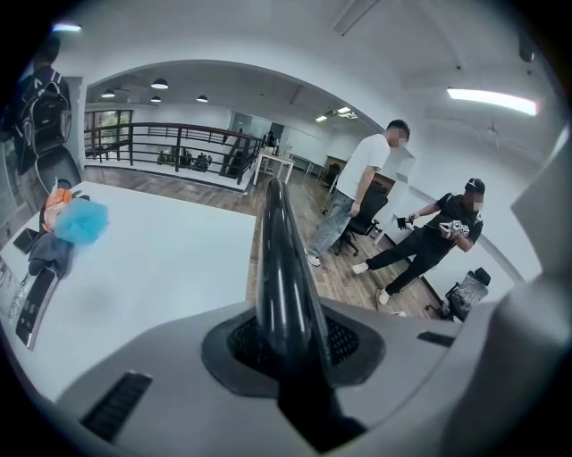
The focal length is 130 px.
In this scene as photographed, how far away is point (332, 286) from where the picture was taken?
135.0 cm

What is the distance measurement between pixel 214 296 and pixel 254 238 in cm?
136.8

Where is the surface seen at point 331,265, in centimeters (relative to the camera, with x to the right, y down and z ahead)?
(53.6, 44.5, 161.8)

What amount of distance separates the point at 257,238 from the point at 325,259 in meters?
0.90

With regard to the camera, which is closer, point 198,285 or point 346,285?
point 198,285

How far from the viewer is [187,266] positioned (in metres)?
0.25

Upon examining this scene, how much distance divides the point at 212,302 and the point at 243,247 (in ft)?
0.54

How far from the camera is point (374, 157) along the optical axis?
0.99 m

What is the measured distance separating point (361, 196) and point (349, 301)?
1053 mm

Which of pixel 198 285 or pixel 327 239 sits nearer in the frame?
pixel 198 285

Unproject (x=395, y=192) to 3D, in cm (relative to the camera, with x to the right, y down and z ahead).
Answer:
(294.1, -104.6, 306.1)

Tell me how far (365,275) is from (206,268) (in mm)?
1936

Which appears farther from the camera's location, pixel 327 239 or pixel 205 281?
pixel 327 239

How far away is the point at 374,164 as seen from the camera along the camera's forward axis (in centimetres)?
101.2

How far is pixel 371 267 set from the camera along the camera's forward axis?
155.0 centimetres

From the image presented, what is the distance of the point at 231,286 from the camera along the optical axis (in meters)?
0.26

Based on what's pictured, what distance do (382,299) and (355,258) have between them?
737 mm

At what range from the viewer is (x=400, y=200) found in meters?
2.91

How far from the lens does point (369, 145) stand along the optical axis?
1.00m

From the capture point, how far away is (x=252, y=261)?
4.214 feet

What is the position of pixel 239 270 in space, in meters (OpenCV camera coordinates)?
(-0.114, 0.094, 0.294)
